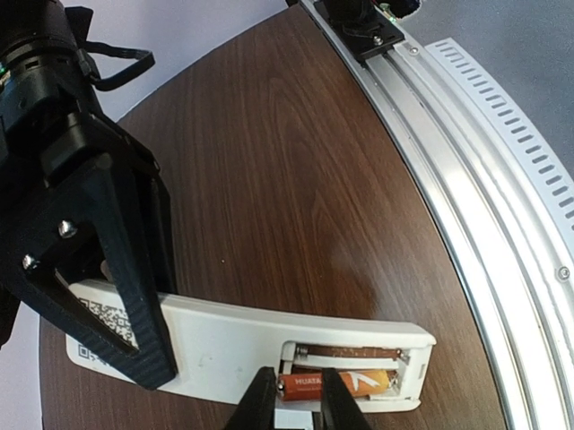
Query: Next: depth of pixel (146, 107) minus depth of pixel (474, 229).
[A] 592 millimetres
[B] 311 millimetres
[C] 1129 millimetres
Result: [B]
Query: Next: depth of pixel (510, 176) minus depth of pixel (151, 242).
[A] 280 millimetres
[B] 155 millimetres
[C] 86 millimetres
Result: [C]
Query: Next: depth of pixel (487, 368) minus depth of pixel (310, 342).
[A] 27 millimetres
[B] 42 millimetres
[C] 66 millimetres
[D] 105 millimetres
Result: [C]
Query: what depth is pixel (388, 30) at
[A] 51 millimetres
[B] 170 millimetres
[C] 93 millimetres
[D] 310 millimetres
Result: [D]
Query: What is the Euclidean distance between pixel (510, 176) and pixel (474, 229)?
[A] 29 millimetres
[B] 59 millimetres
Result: [B]
